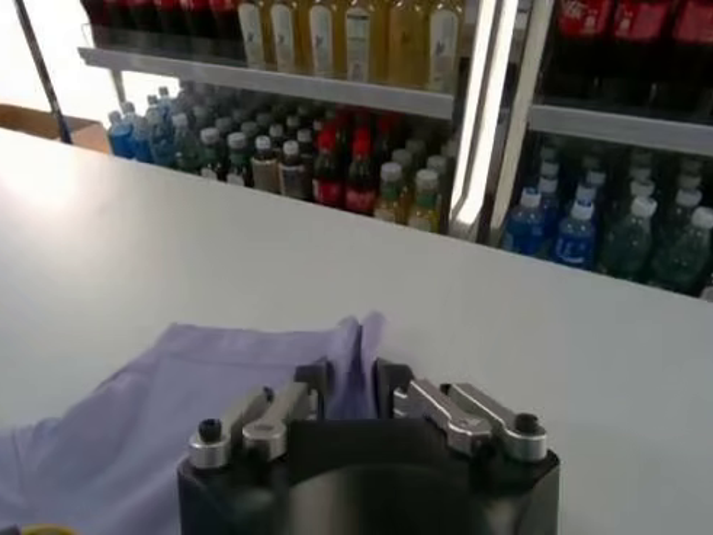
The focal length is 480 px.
how far away is point (x=693, y=98) from point (x=690, y=169)
(Unit: inches)
Answer:
5.6in.
Depth-wise, point (x=693, y=98) or point (x=363, y=53): which comes first?
Answer:
Point (x=693, y=98).
I need to know if point (x=250, y=35) is closer than 77in to the camera. Write 1 for yes and 0 for no.
Answer:
1
Which of these two is further from the camera: point (x=176, y=95), point (x=690, y=169)?
Answer:
Point (x=176, y=95).
Give me the depth of point (x=251, y=60). (Unit: inches)
Answer:
34.2in.
Range to point (x=326, y=60)? (Unit: inches)
Answer:
31.6in.
